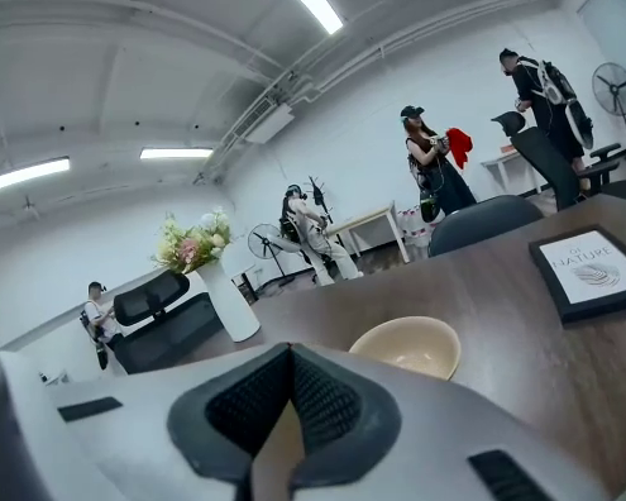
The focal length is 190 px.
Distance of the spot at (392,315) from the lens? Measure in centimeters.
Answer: 31.9 cm
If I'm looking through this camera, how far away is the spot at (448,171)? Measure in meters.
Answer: 1.551 m
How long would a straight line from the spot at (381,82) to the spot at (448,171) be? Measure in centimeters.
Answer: 191.7 cm
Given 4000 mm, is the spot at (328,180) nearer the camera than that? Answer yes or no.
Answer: yes
